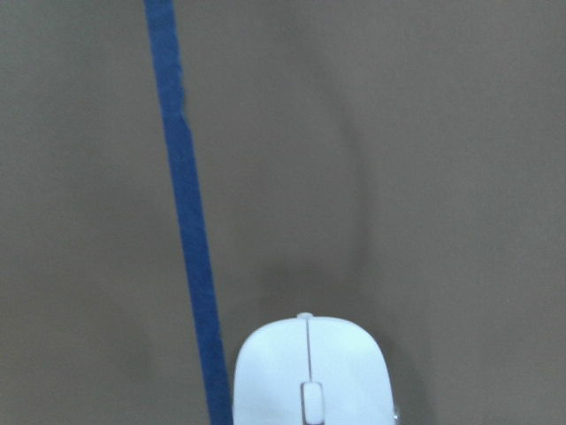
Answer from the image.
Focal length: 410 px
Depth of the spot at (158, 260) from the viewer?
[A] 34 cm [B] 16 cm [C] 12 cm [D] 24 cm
B
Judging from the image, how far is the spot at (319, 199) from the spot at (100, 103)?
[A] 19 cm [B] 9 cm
B
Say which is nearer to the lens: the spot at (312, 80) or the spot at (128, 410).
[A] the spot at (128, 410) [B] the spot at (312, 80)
B
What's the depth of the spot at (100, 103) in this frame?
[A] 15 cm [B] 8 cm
A
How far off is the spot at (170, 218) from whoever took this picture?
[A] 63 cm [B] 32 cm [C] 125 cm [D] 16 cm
D
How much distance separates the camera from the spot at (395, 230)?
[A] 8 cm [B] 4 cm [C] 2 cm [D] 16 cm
D
